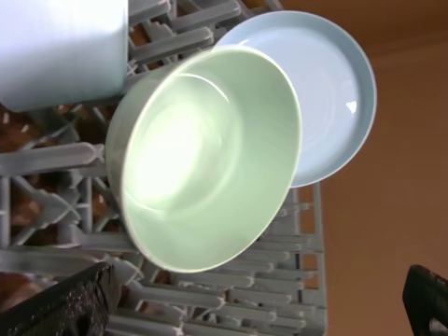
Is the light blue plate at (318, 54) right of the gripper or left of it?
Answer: Right
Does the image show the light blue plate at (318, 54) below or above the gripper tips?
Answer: Above
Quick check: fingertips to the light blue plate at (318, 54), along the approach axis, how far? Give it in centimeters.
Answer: 28.1 cm
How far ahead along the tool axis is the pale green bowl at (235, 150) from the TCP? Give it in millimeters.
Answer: 131 mm
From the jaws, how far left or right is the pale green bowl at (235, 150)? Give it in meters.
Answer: Left 0.017 m
